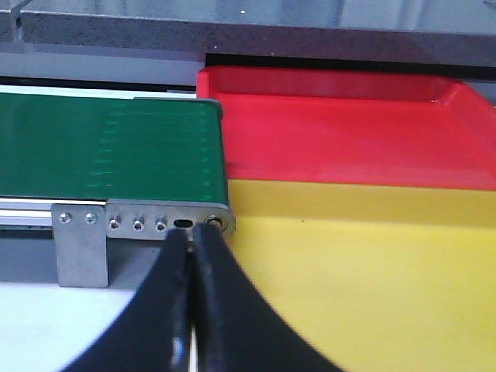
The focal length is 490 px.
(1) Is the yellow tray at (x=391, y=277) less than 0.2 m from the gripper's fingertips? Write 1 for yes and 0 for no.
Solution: 0
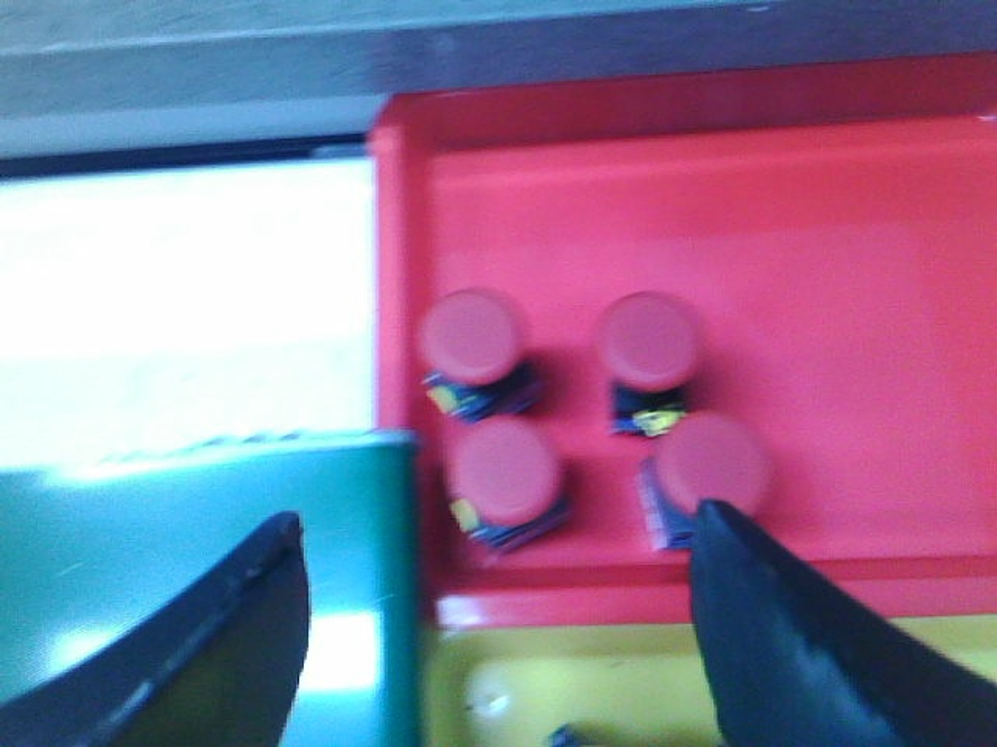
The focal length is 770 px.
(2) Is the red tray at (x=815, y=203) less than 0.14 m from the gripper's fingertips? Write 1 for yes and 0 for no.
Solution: 0
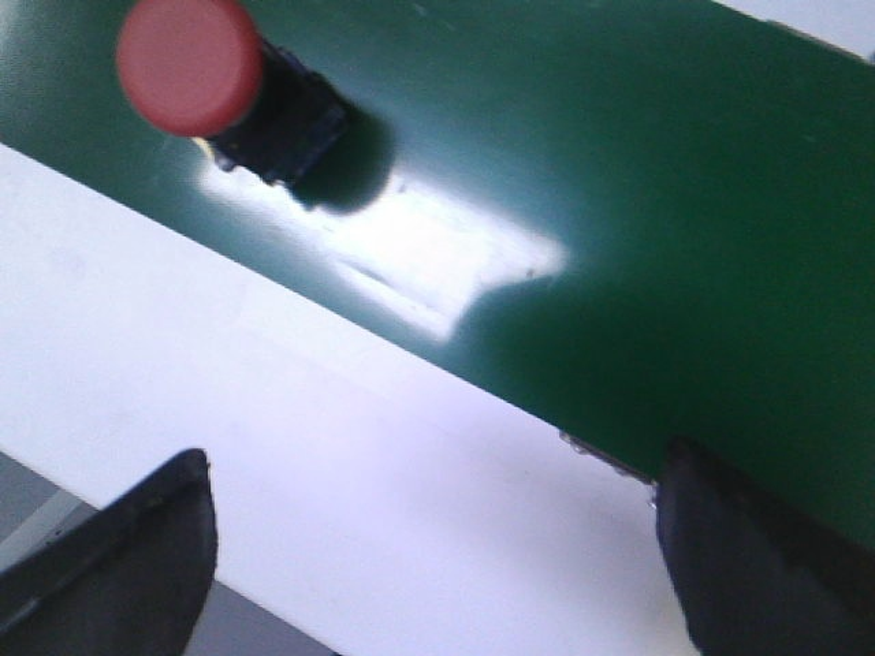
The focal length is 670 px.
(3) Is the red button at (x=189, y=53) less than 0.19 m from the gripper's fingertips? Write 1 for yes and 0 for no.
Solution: 1
